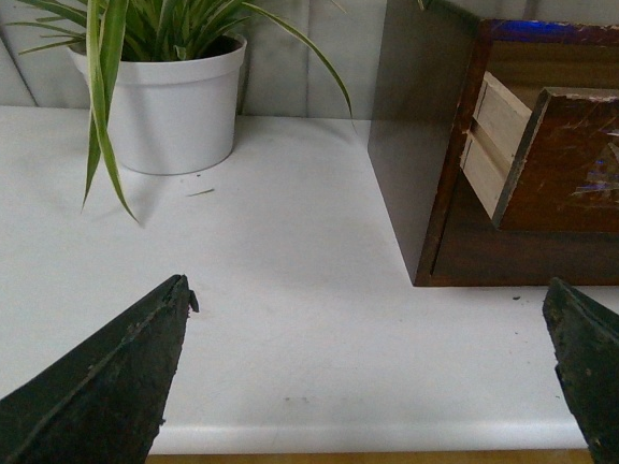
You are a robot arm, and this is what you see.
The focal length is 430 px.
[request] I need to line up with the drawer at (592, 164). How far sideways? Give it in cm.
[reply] Right: 12 centimetres
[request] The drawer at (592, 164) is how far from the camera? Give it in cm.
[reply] 21 centimetres
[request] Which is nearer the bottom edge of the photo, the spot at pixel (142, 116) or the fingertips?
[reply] The fingertips
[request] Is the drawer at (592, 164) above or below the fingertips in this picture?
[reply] Above
